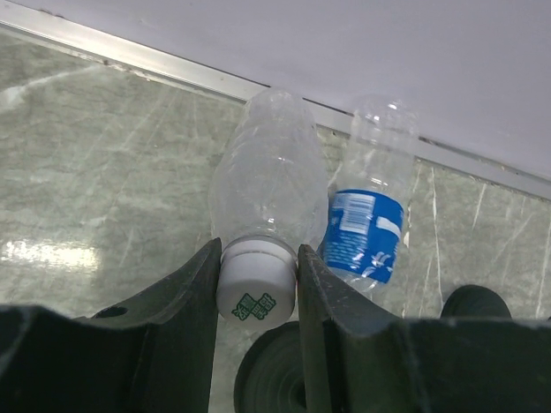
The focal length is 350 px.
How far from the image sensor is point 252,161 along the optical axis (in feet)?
0.538

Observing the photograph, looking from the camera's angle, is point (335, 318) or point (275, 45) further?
point (275, 45)

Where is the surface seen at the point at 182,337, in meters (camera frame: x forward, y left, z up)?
(0.081, 0.022, -0.031)

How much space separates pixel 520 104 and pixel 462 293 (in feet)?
0.671

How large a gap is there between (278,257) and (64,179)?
195mm

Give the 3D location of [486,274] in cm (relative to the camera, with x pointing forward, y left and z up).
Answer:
(41.6, -25.6, -8.3)

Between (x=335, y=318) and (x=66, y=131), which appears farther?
(x=66, y=131)

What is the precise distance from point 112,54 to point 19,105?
0.080m

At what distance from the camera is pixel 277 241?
140 mm

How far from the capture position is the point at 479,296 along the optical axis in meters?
0.385

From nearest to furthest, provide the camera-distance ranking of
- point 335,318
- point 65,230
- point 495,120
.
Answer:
point 335,318
point 65,230
point 495,120

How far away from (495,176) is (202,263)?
471mm

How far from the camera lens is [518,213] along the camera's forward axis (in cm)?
45.7

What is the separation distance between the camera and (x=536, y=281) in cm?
45.5

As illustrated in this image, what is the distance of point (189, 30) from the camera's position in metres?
0.271

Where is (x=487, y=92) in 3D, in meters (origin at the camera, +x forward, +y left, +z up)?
(0.307, -0.190, 0.103)

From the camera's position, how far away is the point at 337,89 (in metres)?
0.333

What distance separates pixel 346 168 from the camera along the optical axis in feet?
1.149

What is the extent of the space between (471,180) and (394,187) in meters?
0.126

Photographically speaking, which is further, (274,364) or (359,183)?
(359,183)

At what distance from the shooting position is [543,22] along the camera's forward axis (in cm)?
22.4

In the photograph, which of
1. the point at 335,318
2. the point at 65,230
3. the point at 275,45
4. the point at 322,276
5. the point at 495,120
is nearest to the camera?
the point at 335,318

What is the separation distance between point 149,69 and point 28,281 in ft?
0.611
